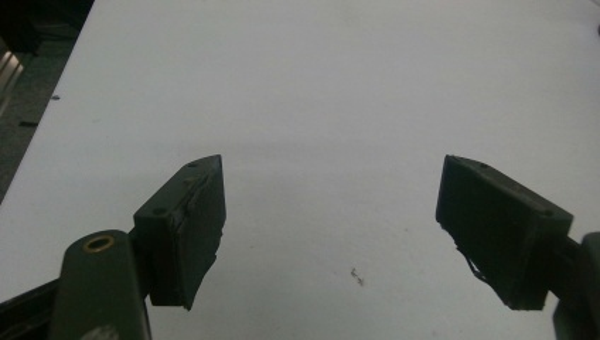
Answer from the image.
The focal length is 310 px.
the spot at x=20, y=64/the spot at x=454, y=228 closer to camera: The spot at x=454, y=228
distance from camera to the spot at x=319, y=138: 0.235 meters
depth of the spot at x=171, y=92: 0.249 meters
